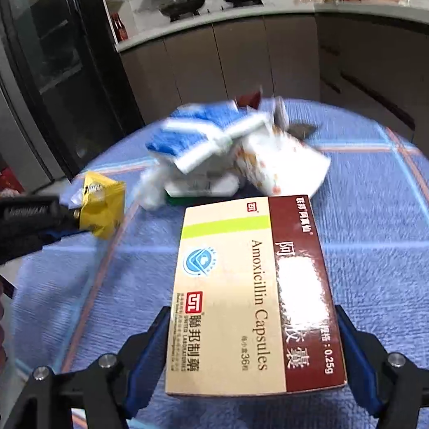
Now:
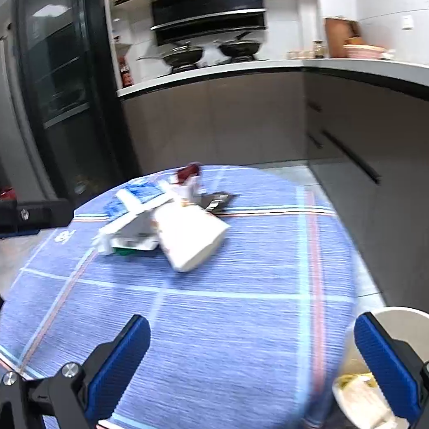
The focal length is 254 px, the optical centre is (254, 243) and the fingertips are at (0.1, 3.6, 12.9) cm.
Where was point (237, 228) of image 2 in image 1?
[333, 165]
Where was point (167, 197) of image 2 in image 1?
[255, 120]
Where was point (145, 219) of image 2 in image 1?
[229, 149]
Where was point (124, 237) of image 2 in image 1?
[186, 180]
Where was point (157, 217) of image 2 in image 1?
[251, 145]
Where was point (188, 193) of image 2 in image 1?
[273, 120]
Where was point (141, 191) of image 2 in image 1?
[212, 116]
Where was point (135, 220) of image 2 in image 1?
[211, 150]
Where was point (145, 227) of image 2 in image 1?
[223, 161]
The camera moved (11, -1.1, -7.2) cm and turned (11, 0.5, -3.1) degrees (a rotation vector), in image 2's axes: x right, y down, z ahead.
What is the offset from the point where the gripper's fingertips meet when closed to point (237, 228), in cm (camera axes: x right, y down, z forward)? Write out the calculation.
In image 1: (333, 165)
Lens distortion: small
With the camera's turn undone = (333, 165) rotated by (-11, -0.5, 3.1) degrees = (330, 220)
Disparity in x = 330 - 237 = 93 px
Pixels from centre = 330 - 254 = 76 px
Depth = (focal length * move right - pixels from centre * move ahead) / disparity = (254 * 11 - 76 * (-7.2)) / 93 = (2794 - (-547.2)) / 93 = 3341.2 / 93 = 35.9 cm
Right of the camera ≈ -2.3 cm
Down from the camera ≈ -2.0 cm
Offset = (right, down, depth) - fingertips = (-2.3, -2.0, 35.9) - (0.1, 3.6, 12.9) = (-2.4, -5.6, 23.0) cm
Between the fingers? no
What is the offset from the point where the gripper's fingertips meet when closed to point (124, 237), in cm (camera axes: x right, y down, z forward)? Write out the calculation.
In image 1: (186, 180)
Lens distortion: too large to triangulate
Depth ≈ 30.7 cm
Right of the camera ≈ -17.2 cm
Down from the camera ≈ -0.7 cm
Offset = (right, down, depth) - fingertips = (-17.2, -0.7, 30.7) - (0.1, 3.6, 12.9) = (-17.3, -4.3, 17.8) cm
Between the fingers? no
